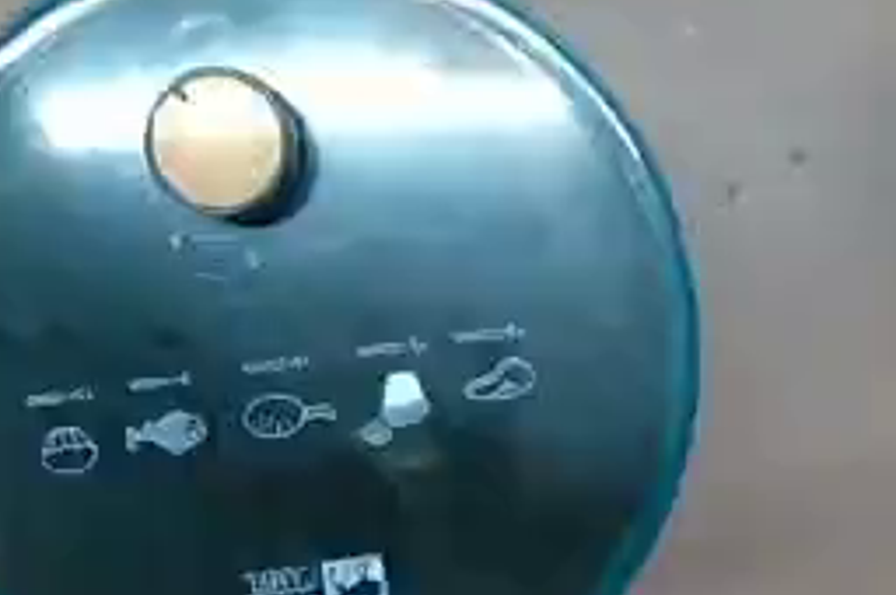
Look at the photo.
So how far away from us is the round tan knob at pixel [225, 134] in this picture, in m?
Somewhere near 0.310 m.

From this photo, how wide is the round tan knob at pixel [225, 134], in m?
Roughly 0.034 m.

